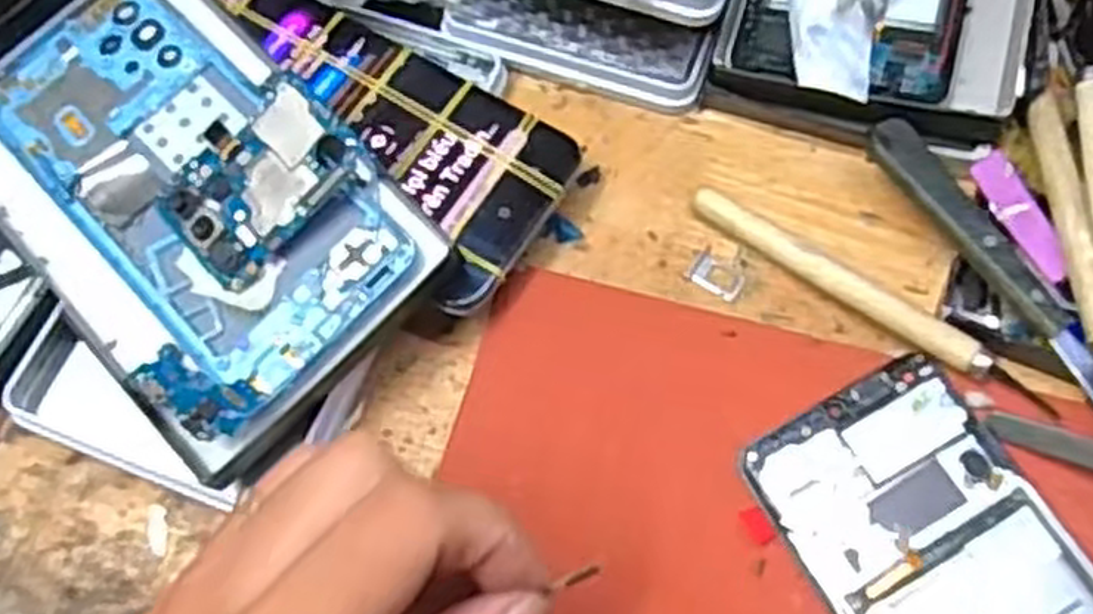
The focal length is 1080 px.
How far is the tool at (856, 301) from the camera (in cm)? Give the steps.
Edge pixels: (693, 200), (1055, 408)
Real span across the line of sight ≈ 13.6 cm
Apparent span = √((1055 − 693)² + (408 − 200)²) = 418 px
Distance = focal length × real span ÷ apparent span = 1080 × 13.6 ÷ 418 = 35.1 cm
